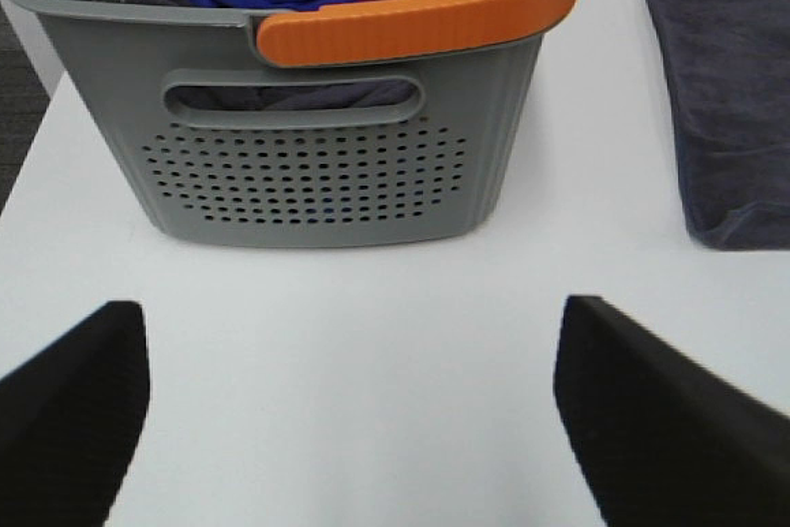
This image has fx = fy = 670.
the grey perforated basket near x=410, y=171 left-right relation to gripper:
right
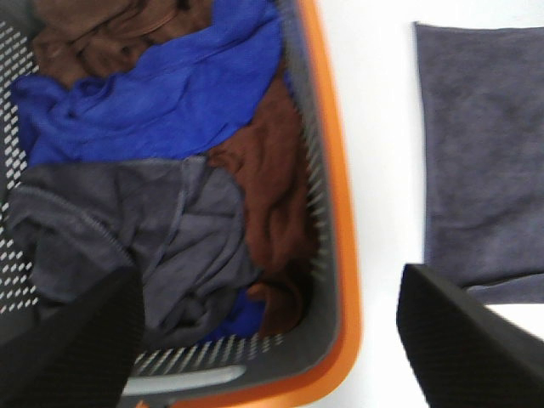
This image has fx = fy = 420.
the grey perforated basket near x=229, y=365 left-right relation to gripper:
left
